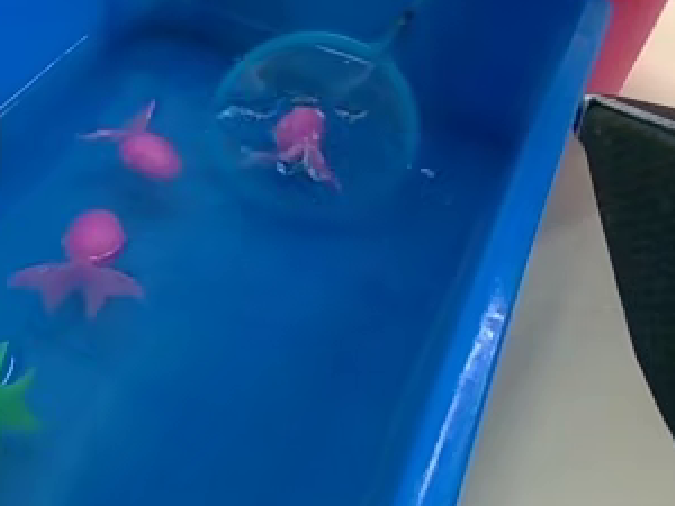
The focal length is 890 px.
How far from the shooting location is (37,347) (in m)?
0.238

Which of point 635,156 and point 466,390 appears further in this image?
point 466,390

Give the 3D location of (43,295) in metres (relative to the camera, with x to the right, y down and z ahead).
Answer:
(-0.086, 0.012, 0.250)

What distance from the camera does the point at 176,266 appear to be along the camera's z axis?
0.267 m

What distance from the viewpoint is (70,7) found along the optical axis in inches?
12.36

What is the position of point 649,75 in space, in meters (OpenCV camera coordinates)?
(0.137, -0.079, 0.401)

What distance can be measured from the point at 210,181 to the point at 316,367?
0.084 meters

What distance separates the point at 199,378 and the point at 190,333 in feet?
0.053

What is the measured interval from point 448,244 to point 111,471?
0.431 ft

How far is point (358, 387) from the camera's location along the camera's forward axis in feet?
0.803

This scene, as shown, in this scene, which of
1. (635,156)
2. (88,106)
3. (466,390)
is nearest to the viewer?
(635,156)

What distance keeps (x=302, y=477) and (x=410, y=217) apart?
4.20 inches

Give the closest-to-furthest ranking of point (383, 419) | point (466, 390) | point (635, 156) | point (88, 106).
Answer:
1. point (635, 156)
2. point (466, 390)
3. point (383, 419)
4. point (88, 106)

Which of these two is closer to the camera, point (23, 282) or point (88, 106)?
point (23, 282)

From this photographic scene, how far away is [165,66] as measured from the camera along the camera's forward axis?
344 mm

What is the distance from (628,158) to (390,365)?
0.545 ft

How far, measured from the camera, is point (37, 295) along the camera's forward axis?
0.820 feet

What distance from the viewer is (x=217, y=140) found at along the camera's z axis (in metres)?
0.314

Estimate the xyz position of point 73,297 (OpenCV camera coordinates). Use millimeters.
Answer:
(-77, 13, 251)

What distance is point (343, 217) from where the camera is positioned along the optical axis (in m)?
0.293

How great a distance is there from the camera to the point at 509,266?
0.676ft

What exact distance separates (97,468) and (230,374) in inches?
1.73

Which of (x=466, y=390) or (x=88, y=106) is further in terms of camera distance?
(x=88, y=106)
